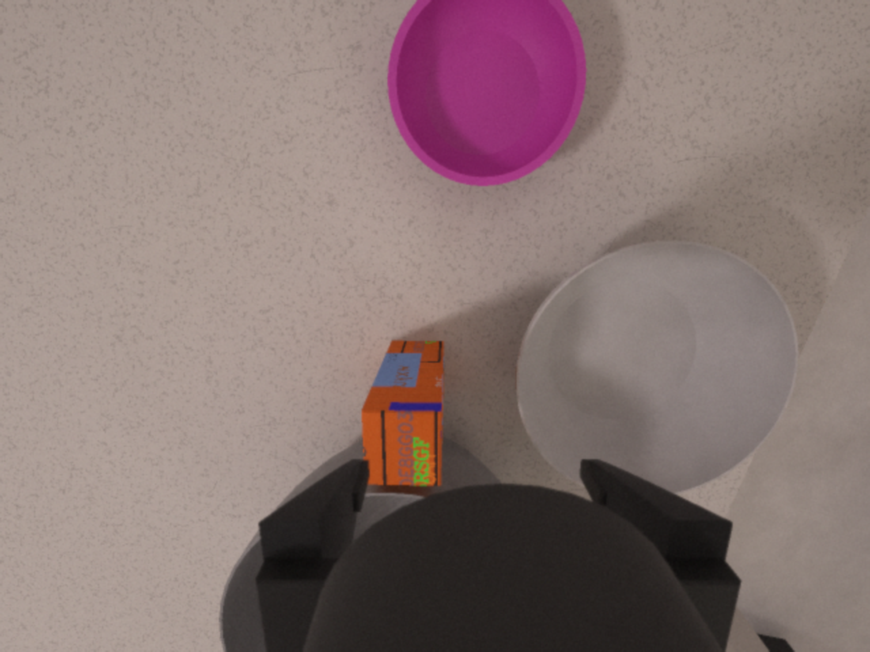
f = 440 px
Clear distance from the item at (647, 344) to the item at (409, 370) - 1.6 inches
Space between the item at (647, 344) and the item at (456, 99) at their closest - 2.2 inches
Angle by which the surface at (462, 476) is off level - 82°
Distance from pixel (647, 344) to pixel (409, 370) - 6.2 inches
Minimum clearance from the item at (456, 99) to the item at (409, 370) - 3.8 inches
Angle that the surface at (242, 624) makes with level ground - 86°
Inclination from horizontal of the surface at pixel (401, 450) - 0°
